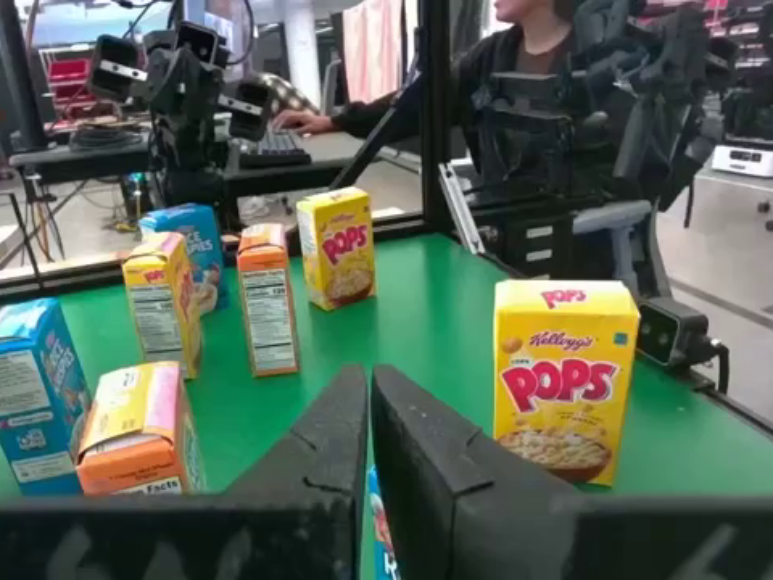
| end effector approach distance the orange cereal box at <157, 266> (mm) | 319 |
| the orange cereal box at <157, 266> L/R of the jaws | left |
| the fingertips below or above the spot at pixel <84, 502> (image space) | above |
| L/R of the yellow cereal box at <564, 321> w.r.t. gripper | right |
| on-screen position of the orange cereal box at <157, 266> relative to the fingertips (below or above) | above |
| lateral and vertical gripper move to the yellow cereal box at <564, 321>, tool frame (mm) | right by 129 and down by 60 |
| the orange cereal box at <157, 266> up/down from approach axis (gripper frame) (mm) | down by 70 |
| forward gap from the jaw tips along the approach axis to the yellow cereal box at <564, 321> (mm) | 178 |
